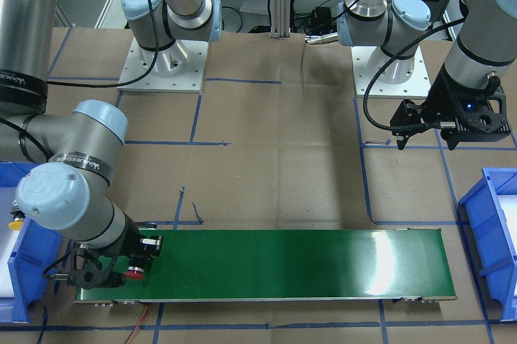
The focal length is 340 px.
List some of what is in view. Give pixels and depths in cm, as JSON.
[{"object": "red black conveyor wire", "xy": [147, 306], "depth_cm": 73.3}, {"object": "aluminium frame post", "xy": [280, 6], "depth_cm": 108.9}]
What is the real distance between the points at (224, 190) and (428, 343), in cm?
60.5
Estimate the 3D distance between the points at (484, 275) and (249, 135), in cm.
70.9
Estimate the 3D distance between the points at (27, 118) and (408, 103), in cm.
55.3
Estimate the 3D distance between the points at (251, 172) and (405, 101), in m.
0.522
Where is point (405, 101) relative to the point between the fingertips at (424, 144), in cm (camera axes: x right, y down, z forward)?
-6.0, -6.0, -8.5
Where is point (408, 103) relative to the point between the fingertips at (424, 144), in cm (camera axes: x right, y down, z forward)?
-5.8, -5.6, -9.0
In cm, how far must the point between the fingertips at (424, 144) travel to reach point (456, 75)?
18.3
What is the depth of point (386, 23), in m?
0.935
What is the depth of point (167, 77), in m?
1.059
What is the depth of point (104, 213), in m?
0.481
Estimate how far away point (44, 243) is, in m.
0.740
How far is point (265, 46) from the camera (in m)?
1.170
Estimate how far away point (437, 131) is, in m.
1.031
